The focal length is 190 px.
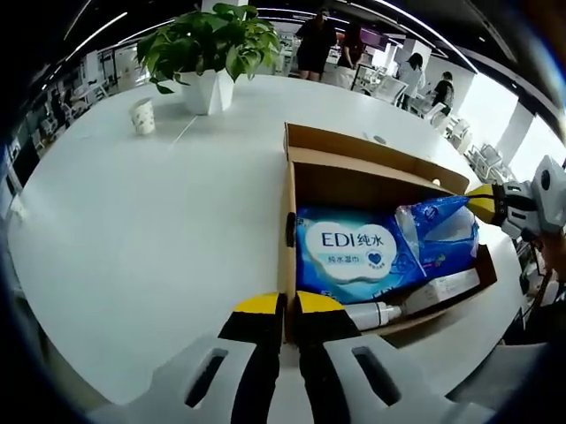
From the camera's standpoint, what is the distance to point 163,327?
0.133 meters

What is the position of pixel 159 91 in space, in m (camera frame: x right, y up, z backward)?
(-0.373, 0.340, -0.356)

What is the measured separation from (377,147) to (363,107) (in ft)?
1.500

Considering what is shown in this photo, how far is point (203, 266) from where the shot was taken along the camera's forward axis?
0.614ft

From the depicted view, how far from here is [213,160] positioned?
29.9 cm

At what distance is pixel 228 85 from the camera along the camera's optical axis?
0.392 meters

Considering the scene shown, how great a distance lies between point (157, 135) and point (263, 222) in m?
0.353

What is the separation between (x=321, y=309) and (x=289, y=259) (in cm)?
4.2

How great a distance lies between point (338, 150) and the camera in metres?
0.323

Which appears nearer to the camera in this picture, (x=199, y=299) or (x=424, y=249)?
(x=199, y=299)

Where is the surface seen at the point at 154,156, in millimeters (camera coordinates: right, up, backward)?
(-269, 105, -289)

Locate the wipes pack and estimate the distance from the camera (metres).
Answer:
[370, 252], 0.186 metres

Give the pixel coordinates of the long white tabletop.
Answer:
[132, 229]

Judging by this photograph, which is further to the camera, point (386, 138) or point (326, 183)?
point (386, 138)

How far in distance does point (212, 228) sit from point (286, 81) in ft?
2.638

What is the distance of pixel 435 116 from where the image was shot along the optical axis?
2.132m

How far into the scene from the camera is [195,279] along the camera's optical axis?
6.92 inches

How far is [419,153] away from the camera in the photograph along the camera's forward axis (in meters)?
0.475

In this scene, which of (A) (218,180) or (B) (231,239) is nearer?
(B) (231,239)

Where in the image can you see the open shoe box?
(370,172)
